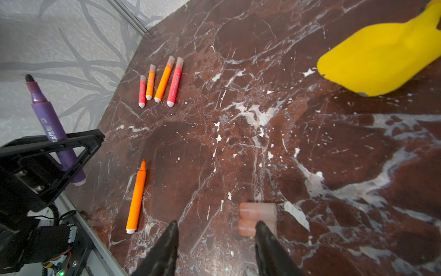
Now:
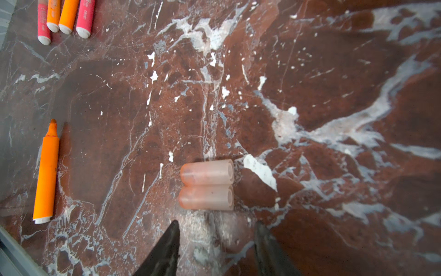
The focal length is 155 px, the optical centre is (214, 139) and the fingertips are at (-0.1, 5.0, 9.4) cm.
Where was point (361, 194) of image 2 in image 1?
[373, 241]
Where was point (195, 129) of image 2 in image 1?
[248, 178]
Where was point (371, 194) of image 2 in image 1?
[380, 242]
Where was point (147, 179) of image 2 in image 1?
[211, 210]
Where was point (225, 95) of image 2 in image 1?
[270, 157]
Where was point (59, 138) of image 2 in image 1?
[146, 172]
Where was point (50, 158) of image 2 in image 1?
[140, 186]
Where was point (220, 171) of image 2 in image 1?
[267, 211]
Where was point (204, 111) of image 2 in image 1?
[255, 167]
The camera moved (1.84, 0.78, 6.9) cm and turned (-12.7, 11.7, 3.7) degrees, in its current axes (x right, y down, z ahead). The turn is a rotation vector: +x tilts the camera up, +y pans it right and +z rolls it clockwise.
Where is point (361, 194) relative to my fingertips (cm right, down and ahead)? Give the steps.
Same point in image 1: (373, 241)
Lens distortion: small
Without the rotation = (373, 241) rotated by (12.7, -11.7, -3.7) degrees = (312, 180)
Disparity in x = 312 - 361 = -49 px
Pixels from centre = 312 - 214 = 98 px
Depth = (focal length * move right - pixels from centre * move ahead) / disparity = (155 * 1.84 - 98 * 6.9) / (-49) = (285.2 - 676.2) / (-49) = -391 / (-49) = 8.0 cm
Right of the camera = (x - centre x) * depth / focal length = (361 - 214) * 8.0 / 155 = 7.6 cm
Down from the camera = (y - centre y) * depth / focal length = (194 - 139) * 8.0 / 155 = 2.8 cm
Offset = (right, down, depth) - fingertips = (7.6, 2.8, 8.0) - (-0.1, 5.0, 9.4) = (7.7, -2.2, -1.4) cm
If I closed now, would that point be between the fingertips? no
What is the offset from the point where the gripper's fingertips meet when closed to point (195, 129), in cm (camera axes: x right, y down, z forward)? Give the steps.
Same point in image 1: (248, 178)
Lens distortion: small
Without the rotation = (248, 178) rotated by (12.7, -11.7, -3.7) degrees = (216, 141)
Disparity in x = 216 - 195 = 21 px
Pixels from centre = 216 - 214 = 2 px
Depth = (focal length * move right - pixels from centre * move ahead) / disparity = (155 * 1.84 - 2 * 6.9) / 21 = (285.2 - 13.8) / 21 = 271.4 / 21 = 12.9 cm
Right of the camera = (x - centre x) * depth / focal length = (195 - 214) * 12.9 / 155 = -1.6 cm
Down from the camera = (y - centre y) * depth / focal length = (129 - 139) * 12.9 / 155 = -0.8 cm
Offset = (right, down, depth) - fingertips = (-1.6, -0.8, 12.9) - (-0.1, 5.0, 9.4) = (-1.5, -5.8, 3.5) cm
If I closed now, would that point be between the fingertips? no
